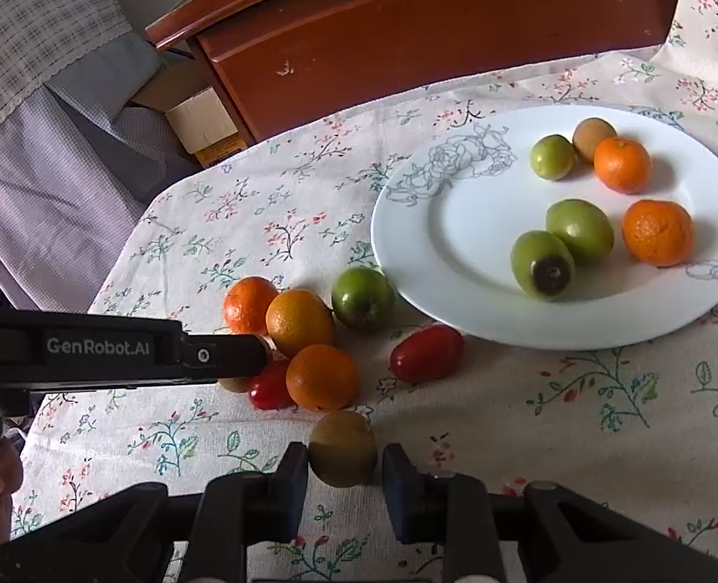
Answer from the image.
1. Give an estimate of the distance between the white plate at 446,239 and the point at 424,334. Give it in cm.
7.3 cm
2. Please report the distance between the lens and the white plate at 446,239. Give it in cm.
24.0 cm
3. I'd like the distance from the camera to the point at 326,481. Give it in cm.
13.6 cm
